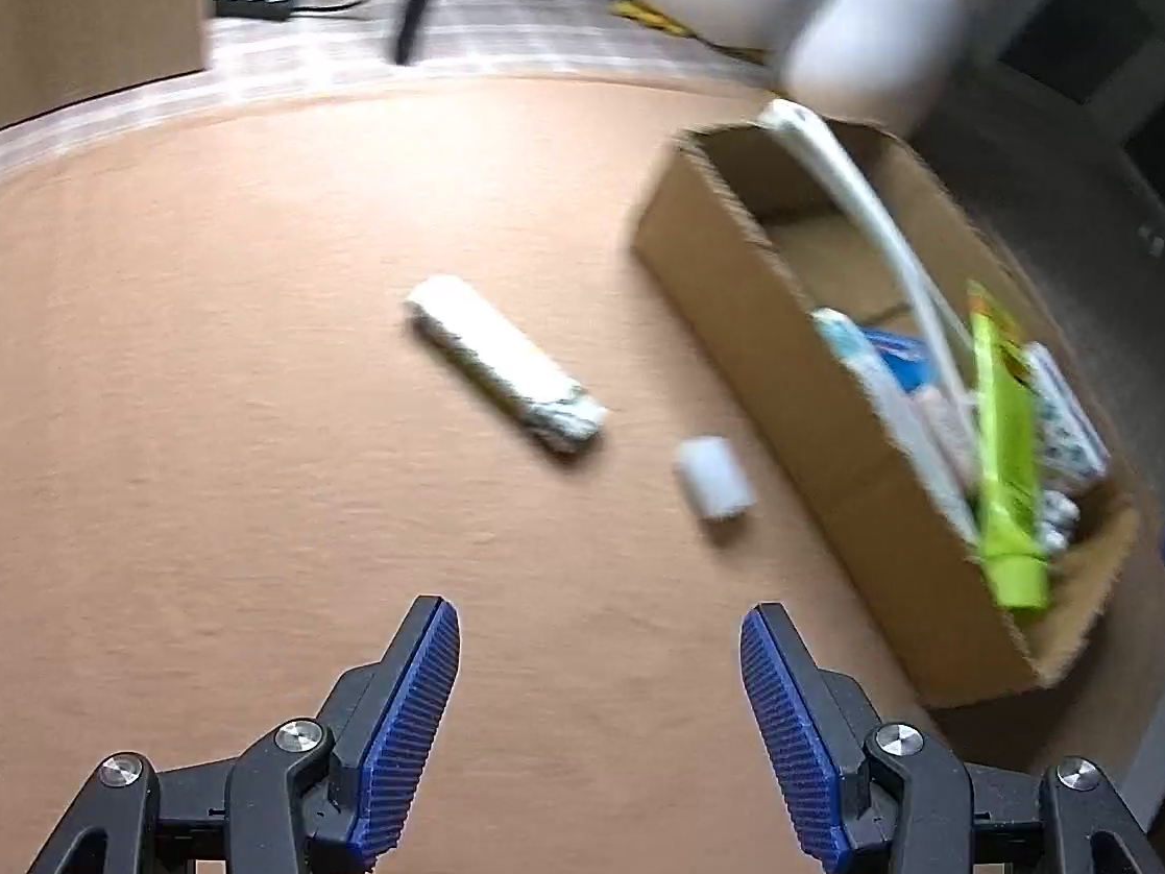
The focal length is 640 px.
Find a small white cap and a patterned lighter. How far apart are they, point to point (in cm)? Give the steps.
Small white cap: pixel (711, 478), depth ≈ 22.9 cm
Patterned lighter: pixel (503, 379), depth ≈ 22.2 cm
Difference in the image plane ≈ 8.2 cm
Depth difference = 22.9 − 22.2 = 0.7 cm
Straight-line distance = √(difference in the image plane² + depth difference²) = √(8.2² + 0.7²) = 8.2 cm
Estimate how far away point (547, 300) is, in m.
0.255
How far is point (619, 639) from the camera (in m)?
0.204
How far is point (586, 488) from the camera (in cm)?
22.5
